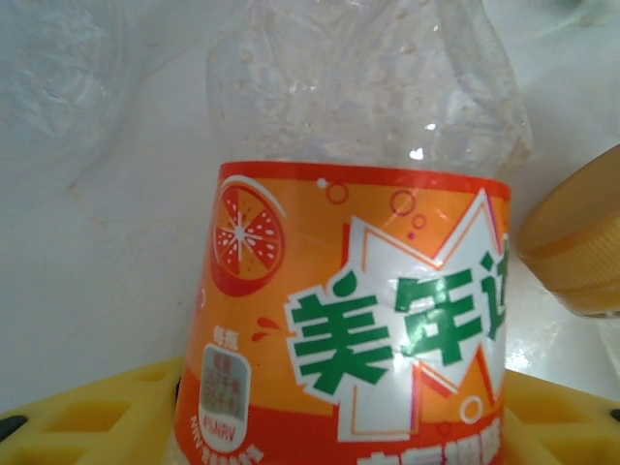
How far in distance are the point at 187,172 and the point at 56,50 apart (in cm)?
5.0

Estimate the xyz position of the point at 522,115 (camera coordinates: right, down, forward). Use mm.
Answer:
(58, -32, 103)

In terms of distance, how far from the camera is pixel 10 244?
0.351ft

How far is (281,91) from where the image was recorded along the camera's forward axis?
0.103 m

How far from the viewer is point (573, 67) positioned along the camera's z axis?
0.102 meters

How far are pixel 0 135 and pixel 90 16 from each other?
42 mm

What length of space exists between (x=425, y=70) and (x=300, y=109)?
3.5cm

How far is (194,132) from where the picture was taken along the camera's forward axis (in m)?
0.105

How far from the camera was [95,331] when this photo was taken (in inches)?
4.22

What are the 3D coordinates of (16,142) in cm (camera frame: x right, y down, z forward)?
(-8.3, -2.5, 10.6)

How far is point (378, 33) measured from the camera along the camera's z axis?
101 millimetres

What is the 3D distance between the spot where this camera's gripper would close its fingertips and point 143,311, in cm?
5.2

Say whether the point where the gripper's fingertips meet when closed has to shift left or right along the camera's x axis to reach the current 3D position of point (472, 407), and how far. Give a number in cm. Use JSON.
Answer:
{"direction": "right", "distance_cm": 2.2}

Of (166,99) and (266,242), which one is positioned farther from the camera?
(166,99)

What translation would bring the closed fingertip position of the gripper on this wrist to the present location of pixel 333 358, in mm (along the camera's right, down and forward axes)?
(2, -17, -40)

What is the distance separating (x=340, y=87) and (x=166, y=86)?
0.158 ft

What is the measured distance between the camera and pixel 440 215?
5.5 centimetres

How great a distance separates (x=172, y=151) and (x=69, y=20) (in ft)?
0.154

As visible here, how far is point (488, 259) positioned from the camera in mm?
57

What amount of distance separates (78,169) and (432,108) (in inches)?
3.87

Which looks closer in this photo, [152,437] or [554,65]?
[152,437]

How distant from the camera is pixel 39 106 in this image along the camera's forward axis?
0.348 ft

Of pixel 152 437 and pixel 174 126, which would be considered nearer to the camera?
pixel 152 437

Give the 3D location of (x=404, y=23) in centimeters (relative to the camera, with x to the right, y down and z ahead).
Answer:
(2.5, -5.6, 10.1)
